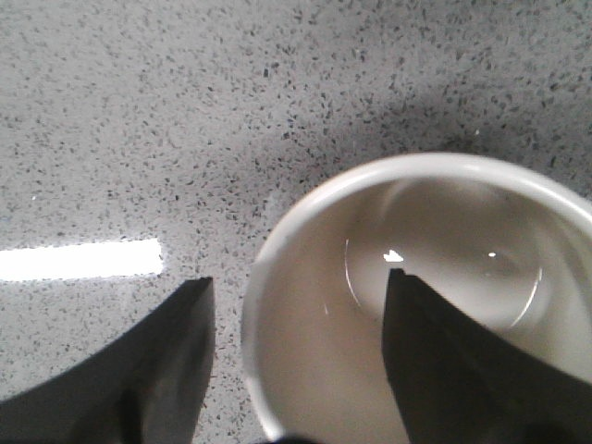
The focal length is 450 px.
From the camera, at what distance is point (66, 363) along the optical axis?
254 millimetres

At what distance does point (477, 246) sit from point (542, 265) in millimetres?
23

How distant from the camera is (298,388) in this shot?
131 mm

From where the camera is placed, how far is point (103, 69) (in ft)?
0.726

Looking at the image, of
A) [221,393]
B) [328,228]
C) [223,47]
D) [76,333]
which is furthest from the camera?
[76,333]

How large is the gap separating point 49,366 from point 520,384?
0.264 meters

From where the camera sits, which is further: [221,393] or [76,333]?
[76,333]

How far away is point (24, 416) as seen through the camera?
0.061 metres

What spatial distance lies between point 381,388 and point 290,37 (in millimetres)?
142

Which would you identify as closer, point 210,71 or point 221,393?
point 210,71

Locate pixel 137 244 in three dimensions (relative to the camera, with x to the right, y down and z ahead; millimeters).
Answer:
(-80, 22, 229)

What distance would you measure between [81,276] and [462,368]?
21.7cm

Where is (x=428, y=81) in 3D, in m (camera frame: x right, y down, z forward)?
(0.051, -0.047, 0.178)

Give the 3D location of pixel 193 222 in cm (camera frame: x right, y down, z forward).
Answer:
(-4.9, 1.0, 21.8)

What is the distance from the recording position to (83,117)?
0.749ft

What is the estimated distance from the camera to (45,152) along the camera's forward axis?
23.8cm

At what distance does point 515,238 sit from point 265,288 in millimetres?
108

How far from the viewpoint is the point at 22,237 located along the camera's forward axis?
0.823ft

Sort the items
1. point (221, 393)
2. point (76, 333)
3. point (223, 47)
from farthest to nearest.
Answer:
point (76, 333) → point (221, 393) → point (223, 47)

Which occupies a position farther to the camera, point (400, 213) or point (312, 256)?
point (400, 213)

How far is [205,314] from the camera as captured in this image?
0.109 metres

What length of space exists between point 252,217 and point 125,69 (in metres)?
0.094

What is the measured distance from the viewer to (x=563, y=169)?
0.167m
